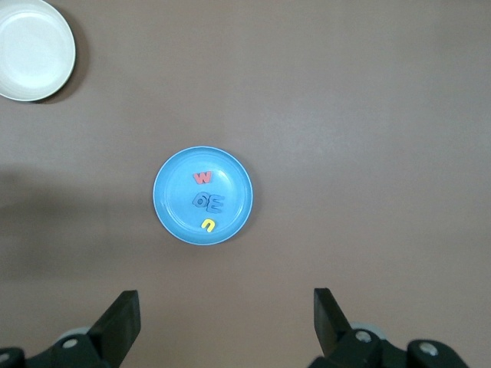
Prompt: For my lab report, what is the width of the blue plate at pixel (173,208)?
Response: About 20 cm, judging by the image.

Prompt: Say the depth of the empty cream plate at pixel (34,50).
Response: Depth: 58 cm.

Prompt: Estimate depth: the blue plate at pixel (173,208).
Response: About 61 cm from the camera.

